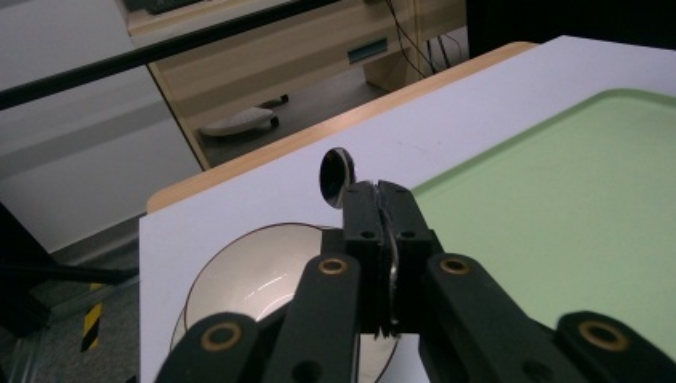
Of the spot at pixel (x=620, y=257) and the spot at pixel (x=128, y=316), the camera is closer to the spot at pixel (x=620, y=257).
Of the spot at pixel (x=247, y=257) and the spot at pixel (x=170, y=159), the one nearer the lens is the spot at pixel (x=247, y=257).
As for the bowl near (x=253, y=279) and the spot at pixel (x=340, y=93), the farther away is the spot at pixel (x=340, y=93).
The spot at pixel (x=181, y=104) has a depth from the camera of 135 cm.
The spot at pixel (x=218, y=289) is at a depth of 26 cm.
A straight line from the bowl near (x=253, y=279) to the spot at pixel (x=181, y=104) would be 128 cm long.
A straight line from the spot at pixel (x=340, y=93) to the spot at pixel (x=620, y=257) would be 195 cm long.
